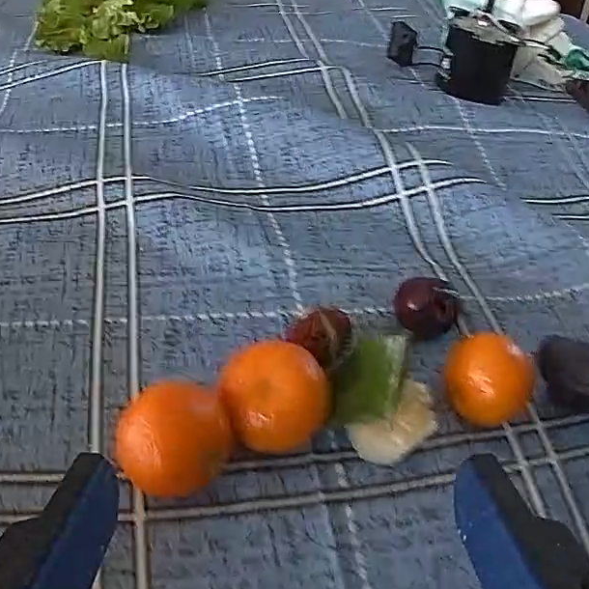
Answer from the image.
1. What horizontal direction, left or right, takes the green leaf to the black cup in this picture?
Right
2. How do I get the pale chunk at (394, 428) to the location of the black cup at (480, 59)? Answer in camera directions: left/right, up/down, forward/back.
Right 10 centimeters; up 22 centimeters; forward 20 centimeters
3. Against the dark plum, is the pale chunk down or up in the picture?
Down
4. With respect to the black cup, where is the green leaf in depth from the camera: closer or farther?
Closer
